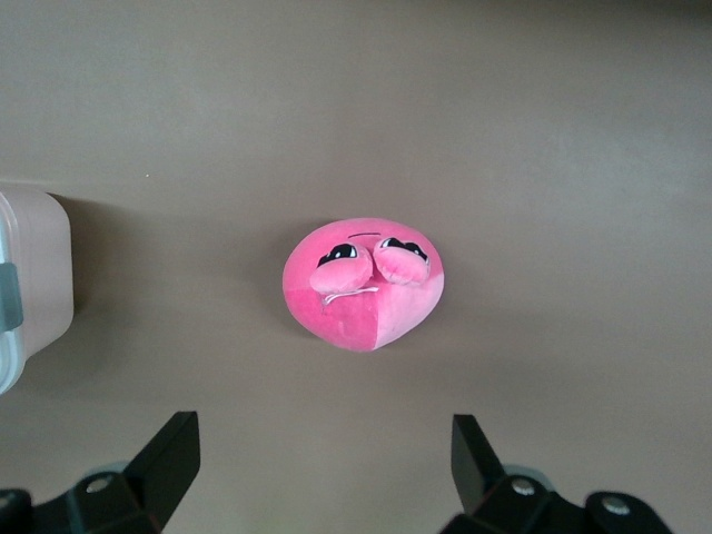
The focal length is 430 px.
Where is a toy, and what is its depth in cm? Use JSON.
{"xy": [364, 278], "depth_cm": 38.8}
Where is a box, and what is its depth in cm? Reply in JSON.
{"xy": [36, 239], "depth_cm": 45.4}
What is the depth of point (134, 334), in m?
0.576
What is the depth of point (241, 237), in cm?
56.0
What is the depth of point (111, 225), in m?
0.549
